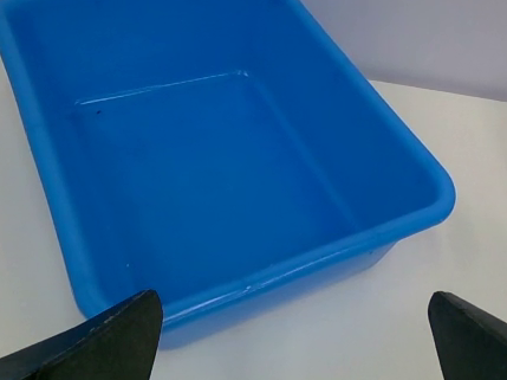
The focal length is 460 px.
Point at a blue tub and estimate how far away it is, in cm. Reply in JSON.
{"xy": [220, 136], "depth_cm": 54.9}
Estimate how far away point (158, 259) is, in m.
0.447
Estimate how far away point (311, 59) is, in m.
0.499
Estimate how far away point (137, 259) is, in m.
0.444
